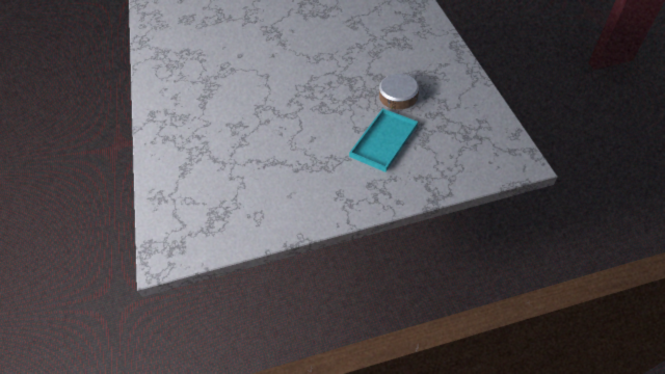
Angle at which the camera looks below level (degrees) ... 54
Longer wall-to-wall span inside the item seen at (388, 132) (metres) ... 0.133
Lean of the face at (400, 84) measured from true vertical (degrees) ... 90
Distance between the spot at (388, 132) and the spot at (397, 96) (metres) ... 0.083
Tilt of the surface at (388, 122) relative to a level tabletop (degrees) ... 1
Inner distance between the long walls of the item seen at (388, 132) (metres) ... 0.076
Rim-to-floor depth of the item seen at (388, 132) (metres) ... 0.010
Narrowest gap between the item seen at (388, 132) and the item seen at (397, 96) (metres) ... 0.015
